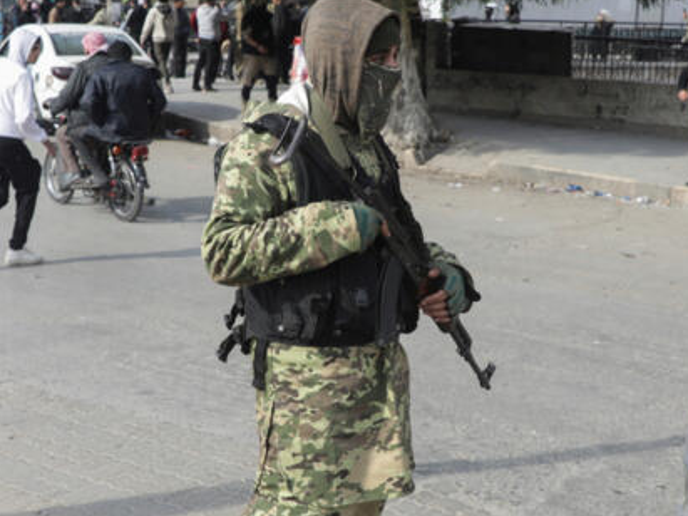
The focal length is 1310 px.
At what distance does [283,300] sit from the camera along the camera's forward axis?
3.09 m

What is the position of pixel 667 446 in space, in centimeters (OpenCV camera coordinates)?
(146, 85, 584)

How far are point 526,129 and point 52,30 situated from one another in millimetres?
6858

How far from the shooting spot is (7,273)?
957 centimetres

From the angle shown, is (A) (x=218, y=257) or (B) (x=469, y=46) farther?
(B) (x=469, y=46)

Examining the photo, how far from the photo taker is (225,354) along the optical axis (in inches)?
140

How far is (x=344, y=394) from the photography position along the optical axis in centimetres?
314

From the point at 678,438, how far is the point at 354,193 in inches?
133

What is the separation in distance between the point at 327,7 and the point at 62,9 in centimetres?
2470

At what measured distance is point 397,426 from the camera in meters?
3.21

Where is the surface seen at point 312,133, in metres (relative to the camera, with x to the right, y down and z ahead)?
(-0.07, -0.29, 3.06)

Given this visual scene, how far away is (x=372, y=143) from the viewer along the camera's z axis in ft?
10.7

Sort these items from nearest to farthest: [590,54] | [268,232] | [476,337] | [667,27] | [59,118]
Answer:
1. [268,232]
2. [476,337]
3. [59,118]
4. [590,54]
5. [667,27]

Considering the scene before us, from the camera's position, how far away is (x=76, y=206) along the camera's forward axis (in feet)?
41.3

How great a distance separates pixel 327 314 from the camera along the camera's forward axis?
309cm

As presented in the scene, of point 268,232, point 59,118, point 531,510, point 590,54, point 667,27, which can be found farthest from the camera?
point 667,27

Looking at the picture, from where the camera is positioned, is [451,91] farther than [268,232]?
Yes

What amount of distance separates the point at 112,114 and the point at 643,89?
9.34 m

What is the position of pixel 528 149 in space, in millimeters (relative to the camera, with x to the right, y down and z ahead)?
(2310, -1348, 16435)

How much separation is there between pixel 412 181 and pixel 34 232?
5.22m

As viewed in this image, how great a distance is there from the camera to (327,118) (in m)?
3.11

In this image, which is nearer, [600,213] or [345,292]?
[345,292]

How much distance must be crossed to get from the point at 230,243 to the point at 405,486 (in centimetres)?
74
